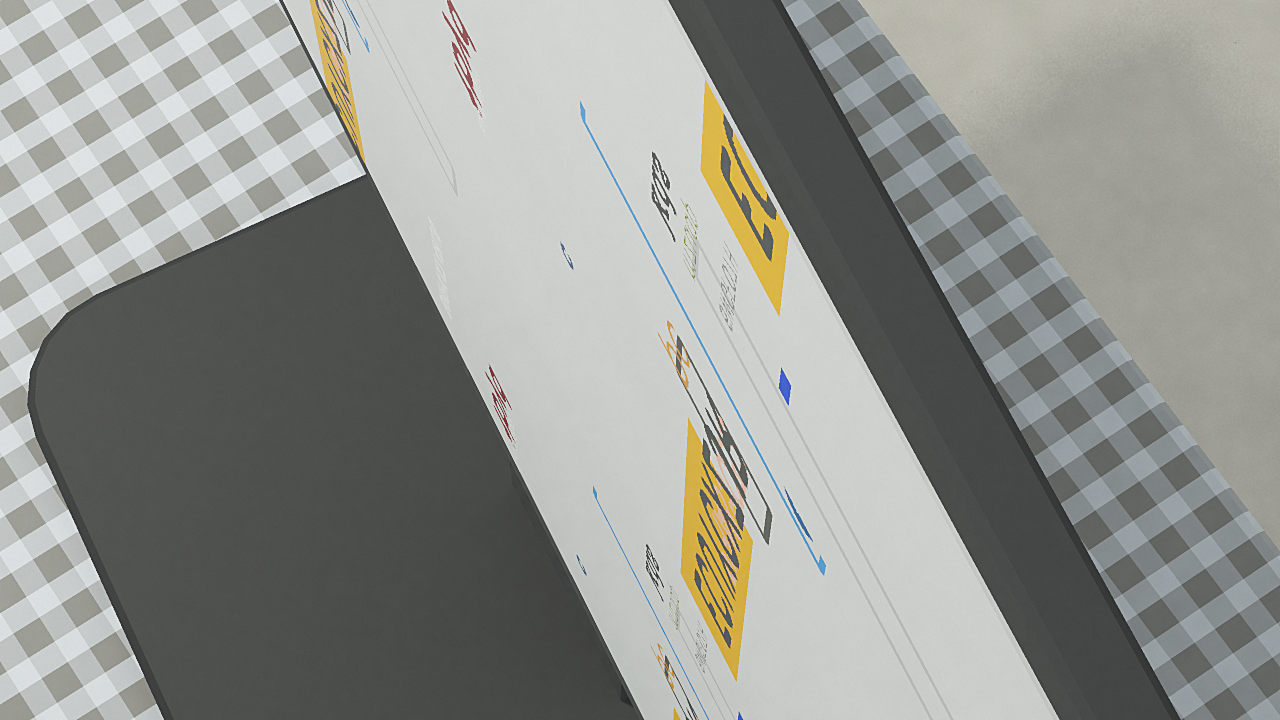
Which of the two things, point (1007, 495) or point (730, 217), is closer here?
point (1007, 495)

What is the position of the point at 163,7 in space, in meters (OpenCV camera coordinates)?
(-0.112, -0.083, 0.811)

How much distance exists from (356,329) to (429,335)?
0.054ft

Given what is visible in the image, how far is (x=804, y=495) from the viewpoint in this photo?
0.384 meters

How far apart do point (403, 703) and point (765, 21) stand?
0.432 meters

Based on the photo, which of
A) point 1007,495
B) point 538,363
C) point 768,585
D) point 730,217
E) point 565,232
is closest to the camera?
point 1007,495

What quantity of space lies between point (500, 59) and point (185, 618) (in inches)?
12.72

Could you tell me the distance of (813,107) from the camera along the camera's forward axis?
0.327 m

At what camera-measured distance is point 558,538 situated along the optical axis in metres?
0.630

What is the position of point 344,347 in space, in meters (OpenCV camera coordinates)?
(-0.066, -0.003, 0.772)

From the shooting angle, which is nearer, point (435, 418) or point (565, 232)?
point (565, 232)

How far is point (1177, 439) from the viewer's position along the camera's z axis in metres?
0.776

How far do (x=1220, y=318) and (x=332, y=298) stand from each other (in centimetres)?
80.3

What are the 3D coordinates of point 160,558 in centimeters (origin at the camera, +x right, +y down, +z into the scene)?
(-10.5, 4.4, 75.5)

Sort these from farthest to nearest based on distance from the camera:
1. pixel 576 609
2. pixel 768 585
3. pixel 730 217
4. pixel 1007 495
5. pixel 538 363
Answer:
pixel 576 609 > pixel 538 363 > pixel 768 585 > pixel 730 217 > pixel 1007 495

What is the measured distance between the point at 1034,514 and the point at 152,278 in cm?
48.7

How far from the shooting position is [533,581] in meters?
0.754

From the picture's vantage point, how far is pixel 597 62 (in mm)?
388

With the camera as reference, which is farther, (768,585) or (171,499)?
(171,499)

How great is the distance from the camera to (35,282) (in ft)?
2.584

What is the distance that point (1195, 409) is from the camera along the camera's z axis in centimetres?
149.6

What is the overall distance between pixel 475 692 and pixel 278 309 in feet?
0.327

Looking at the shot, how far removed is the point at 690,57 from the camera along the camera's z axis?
340 millimetres
